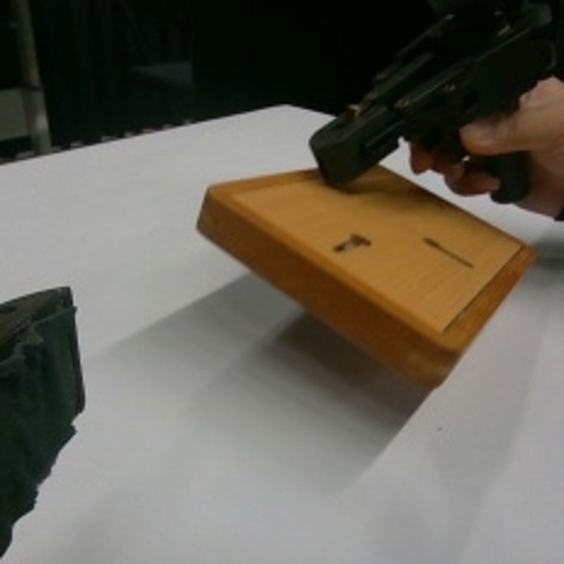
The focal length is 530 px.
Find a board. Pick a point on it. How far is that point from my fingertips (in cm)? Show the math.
Where the fingertips would meet: pixel (337, 322), depth ≈ 11.2 cm
Board: pixel (382, 261), depth ≈ 21.5 cm
Ahead = object depth - fingertip depth = 21.5 - 11.2 = 10.3 cm
Right of the fingertips ≈ 2.8 cm
Down from the fingertips ≈ -1.9 cm
Total distance = √(ahead² + right² + down²) = √(10.3² + 2.8² + (-1.9)²) = 10.8 cm
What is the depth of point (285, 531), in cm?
17.1
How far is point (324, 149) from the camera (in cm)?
25.6
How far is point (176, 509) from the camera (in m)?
0.175
